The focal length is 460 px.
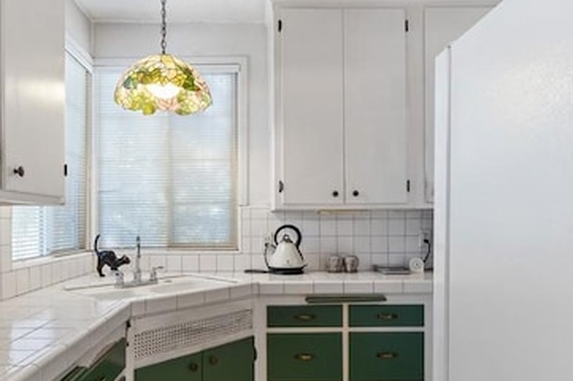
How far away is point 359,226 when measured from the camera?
296 cm

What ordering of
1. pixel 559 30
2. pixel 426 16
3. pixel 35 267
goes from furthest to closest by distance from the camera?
pixel 426 16, pixel 35 267, pixel 559 30

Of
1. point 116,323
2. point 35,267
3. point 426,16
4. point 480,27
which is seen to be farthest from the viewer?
point 426,16

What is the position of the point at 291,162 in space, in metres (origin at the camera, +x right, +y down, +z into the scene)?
(0.02, -0.15, 2.67)

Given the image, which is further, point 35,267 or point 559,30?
point 35,267

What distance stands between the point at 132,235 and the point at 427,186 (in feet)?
5.97

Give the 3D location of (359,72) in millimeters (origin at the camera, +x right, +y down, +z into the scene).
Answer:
(404, -661, 2743)

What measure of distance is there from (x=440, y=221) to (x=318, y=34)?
76.7 inches

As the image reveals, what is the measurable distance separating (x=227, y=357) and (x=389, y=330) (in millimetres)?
864

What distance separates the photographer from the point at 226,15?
2899mm

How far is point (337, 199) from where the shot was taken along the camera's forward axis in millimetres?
2675

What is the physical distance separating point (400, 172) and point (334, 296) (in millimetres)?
840

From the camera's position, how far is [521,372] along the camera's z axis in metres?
0.71

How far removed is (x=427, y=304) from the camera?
2.42 meters

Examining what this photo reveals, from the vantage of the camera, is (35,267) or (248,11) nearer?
(35,267)

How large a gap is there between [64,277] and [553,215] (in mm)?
2294

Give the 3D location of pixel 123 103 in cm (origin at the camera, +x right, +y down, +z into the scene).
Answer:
(-76, -40, 212)

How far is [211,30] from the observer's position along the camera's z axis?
9.81 ft

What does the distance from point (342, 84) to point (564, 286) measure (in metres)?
2.22

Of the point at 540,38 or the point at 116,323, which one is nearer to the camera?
the point at 540,38

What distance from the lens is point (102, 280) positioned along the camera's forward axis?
7.90ft

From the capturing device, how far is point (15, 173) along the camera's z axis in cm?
132

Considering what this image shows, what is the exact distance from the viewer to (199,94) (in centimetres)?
218
